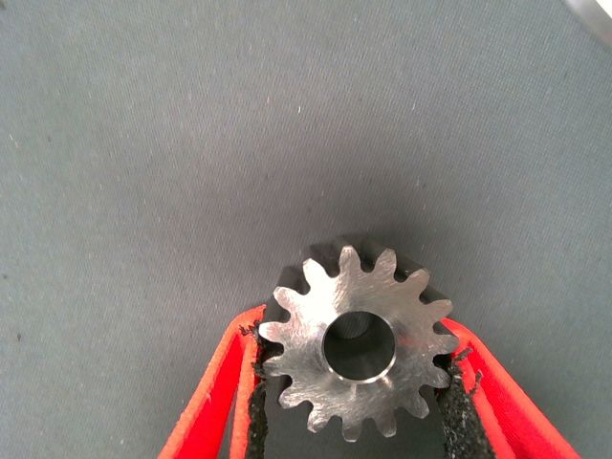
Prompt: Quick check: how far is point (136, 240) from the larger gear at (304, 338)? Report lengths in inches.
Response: 2.3 in.

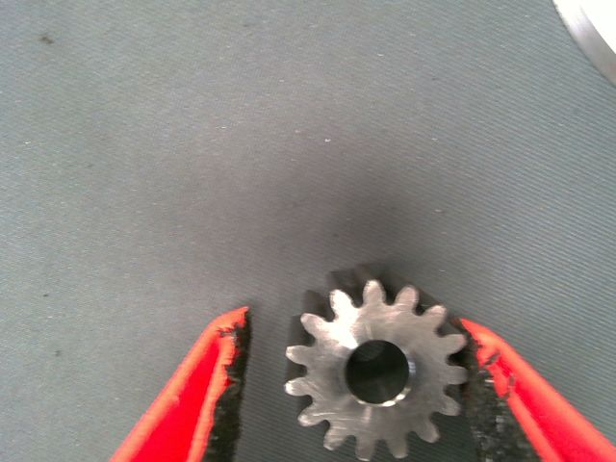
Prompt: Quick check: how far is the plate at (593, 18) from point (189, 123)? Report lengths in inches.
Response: 4.5 in.

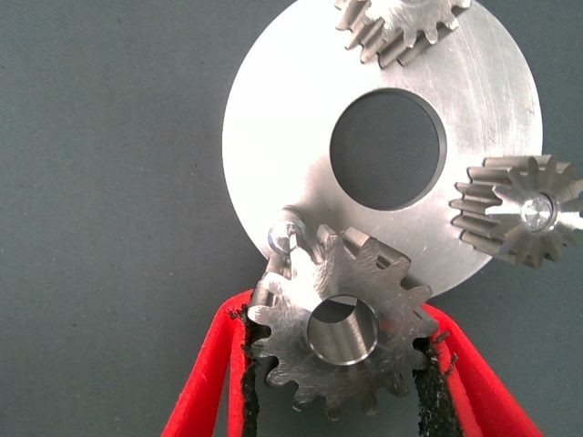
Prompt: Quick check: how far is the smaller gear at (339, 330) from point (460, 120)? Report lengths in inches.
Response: 4.5 in.

